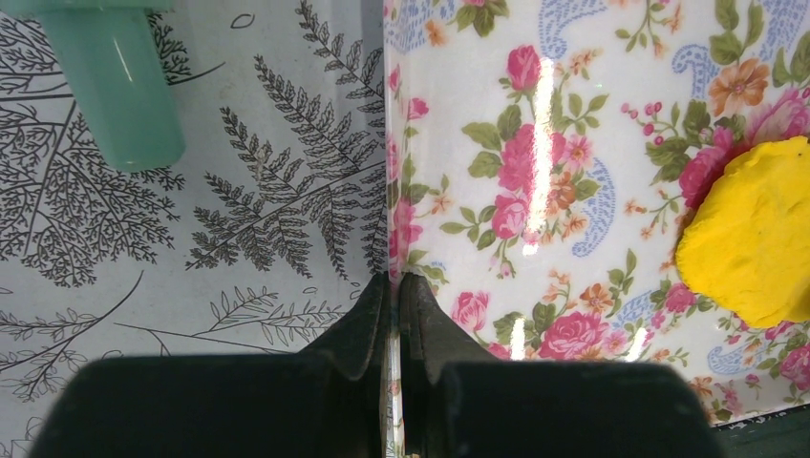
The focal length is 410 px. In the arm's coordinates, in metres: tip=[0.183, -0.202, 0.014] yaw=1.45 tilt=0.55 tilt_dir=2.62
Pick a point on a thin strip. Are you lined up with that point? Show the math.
Thin strip: at (394, 286)
Spot straight below the gripper: (398, 279)
Gap right in the picture ≈ -0.007 m
Gap up in the picture ≈ 0.011 m
Picture right, in the arm's axes = (cos(yaw), sin(yaw)) = (cos(1.45), sin(1.45)) = (0.121, 0.993)
Picture up, in the arm's axes = (-sin(yaw), cos(yaw)) = (-0.993, 0.121)
Move = gap right · picture right + gap up · picture up = -0.007 · (0.121, 0.993) + 0.011 · (-0.993, 0.121) = (-0.012, -0.006) m
New position = tip + move = (0.183, -0.202) + (-0.012, -0.006) = (0.171, -0.208) m
Length of the move = √((-0.012)² + (-0.006)²) = 0.013 m
Lined up (within 0.02 m)? 0.013 < 0.02, so yes
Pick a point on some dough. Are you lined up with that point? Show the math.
Dough: at (755, 234)
Spot straight below the gripper: (398, 279)
Gap right in the picture ≈ 0.149 m
Gap up in the picture ≈ 0.010 m
Picture right, in the arm's axes = (cos(yaw), sin(yaw)) = (cos(1.45), sin(1.45)) = (0.121, 0.993)
Picture up, in the arm's axes = (-sin(yaw), cos(yaw)) = (-0.993, 0.121)
Move = gap right · picture right + gap up · picture up = 0.149 · (0.121, 0.993) + 0.010 · (-0.993, 0.121) = (0.008, 0.149) m
New position = tip + move = (0.183, -0.202) + (0.008, 0.149) = (0.191, -0.053) m
Length of the move = √(0.008² + 0.149²) = 0.149 m
Lined up (within 0.02 m)? 0.149 ≥ 0.02, so no
